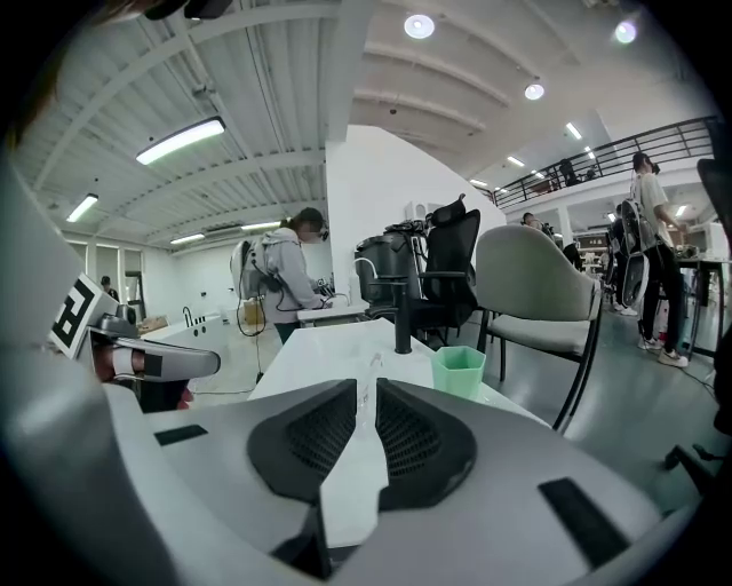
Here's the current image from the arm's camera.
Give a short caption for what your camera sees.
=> Gripper view of a busy indoor workspace
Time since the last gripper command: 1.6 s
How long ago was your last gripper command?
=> My last gripper command was 1.6 s ago.
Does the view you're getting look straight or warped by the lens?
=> It is warped by a wide fisheye-style lens, with dark rounded corners.
Less than 36 cm from the camera: is that where the pale green faceted plastic cup at column 459, row 372 is? Answer in JSON.
=> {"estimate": true}
How much farther off is point column 491, row 293 than point column 509, row 266? Give it in centimeters. Answer in JSON.
=> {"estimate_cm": 9.9}
depth from camera for the white rectangular table at column 331, row 343
Give it in centimeters. Answer in JSON.
=> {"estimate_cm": 53.6}
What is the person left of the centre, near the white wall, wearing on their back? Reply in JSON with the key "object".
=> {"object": "backpack"}
